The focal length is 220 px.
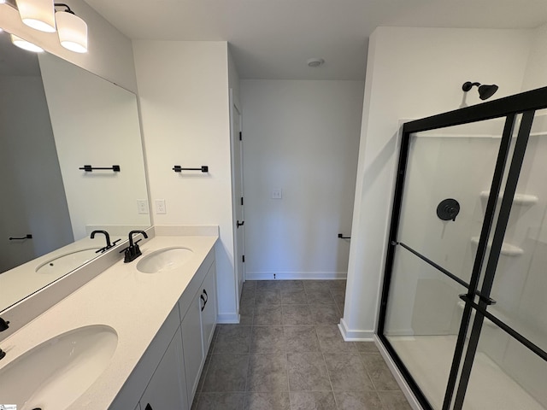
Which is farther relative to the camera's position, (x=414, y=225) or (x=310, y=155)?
(x=310, y=155)

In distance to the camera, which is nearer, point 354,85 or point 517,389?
point 517,389

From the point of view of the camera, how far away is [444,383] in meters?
1.43

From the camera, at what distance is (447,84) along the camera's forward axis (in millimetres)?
1589

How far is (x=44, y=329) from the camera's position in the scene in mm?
913

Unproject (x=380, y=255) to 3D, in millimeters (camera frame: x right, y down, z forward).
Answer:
(918, 435, 1857)

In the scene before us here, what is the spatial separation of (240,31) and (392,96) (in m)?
1.20

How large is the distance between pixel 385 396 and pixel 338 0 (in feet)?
8.47

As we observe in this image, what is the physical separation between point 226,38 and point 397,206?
6.11 ft

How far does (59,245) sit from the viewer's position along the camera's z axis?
1152mm

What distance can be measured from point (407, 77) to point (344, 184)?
54.1 inches

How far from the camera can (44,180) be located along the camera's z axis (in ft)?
3.52

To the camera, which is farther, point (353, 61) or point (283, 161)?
point (283, 161)

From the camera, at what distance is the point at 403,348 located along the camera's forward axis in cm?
178

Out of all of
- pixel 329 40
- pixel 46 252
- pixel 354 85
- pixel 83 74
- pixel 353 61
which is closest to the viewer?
pixel 46 252

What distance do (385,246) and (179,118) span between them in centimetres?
202

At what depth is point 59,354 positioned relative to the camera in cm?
88

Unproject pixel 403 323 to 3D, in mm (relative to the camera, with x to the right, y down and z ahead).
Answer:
(1115, 1013, 1857)

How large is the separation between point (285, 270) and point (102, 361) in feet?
7.56

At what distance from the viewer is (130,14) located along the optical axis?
1.39 meters

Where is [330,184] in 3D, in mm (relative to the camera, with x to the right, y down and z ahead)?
(727, -268, 2775)

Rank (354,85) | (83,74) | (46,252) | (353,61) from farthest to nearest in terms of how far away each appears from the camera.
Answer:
(354,85)
(353,61)
(83,74)
(46,252)

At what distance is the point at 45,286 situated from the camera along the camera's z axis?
1.04m
